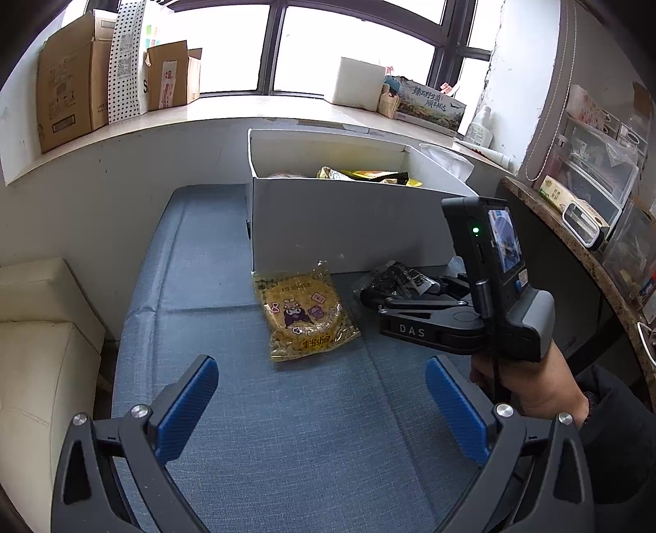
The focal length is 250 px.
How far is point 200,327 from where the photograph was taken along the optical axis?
0.218 m

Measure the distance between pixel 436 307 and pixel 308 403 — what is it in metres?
0.128

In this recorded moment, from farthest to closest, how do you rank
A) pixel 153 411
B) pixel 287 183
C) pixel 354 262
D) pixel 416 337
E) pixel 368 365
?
pixel 354 262
pixel 368 365
pixel 287 183
pixel 416 337
pixel 153 411

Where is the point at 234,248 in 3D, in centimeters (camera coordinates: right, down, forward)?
(-11.3, -4.6, 30.3)

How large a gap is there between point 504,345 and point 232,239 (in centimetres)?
31.6

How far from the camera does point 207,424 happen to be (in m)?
0.160

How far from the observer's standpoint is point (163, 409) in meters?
0.066

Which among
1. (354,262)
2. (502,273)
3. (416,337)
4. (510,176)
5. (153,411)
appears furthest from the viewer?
(510,176)

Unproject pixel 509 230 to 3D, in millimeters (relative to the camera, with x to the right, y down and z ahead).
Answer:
(140, -41, 149)

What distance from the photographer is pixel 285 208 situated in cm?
21.5

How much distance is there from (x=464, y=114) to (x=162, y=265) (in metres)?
1.137

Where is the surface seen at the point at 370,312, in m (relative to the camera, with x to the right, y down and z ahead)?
(0.050, 0.030, 0.268)

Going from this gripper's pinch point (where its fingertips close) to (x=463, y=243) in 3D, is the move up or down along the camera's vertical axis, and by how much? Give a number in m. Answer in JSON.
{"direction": "up", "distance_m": 0.060}

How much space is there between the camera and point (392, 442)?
0.174m

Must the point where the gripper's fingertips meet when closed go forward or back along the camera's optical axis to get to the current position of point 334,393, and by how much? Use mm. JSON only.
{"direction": "forward", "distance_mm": 69}

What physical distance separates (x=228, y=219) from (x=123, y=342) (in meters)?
0.229

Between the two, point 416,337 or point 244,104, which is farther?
point 244,104

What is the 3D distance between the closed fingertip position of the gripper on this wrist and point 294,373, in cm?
9.0

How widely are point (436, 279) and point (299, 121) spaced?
355 millimetres

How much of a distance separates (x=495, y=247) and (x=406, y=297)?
0.457 feet

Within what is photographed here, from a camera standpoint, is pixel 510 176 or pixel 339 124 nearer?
pixel 339 124

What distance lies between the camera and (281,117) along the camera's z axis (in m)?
0.372

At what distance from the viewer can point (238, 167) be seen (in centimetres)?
41.5

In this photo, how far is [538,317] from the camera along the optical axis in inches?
4.70

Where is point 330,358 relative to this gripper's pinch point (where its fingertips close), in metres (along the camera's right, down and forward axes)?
(0.006, 0.033, 0.092)

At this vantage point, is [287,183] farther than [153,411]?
Yes

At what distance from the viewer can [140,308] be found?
0.708ft
